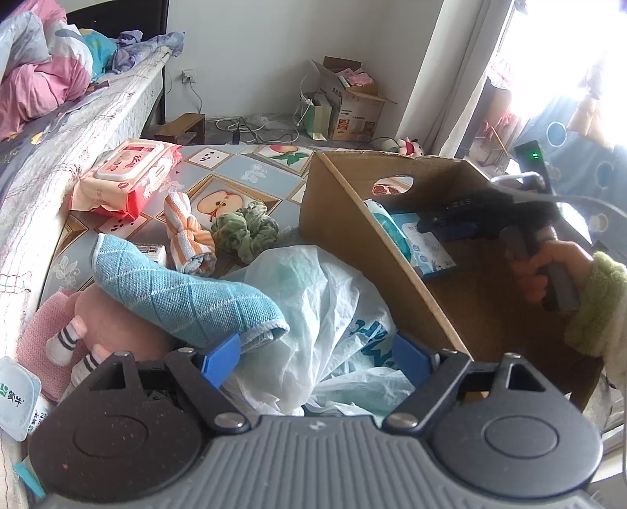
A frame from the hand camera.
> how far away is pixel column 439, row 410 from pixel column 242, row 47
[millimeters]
1992 mm
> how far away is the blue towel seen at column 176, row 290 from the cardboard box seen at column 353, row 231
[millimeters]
169 mm
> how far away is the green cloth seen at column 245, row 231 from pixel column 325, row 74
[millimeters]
1730 mm
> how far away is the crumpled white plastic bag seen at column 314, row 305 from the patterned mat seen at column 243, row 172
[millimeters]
357 mm
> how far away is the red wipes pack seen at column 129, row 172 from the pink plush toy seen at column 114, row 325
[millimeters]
260 mm
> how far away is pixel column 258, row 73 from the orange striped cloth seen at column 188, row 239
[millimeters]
1794 mm
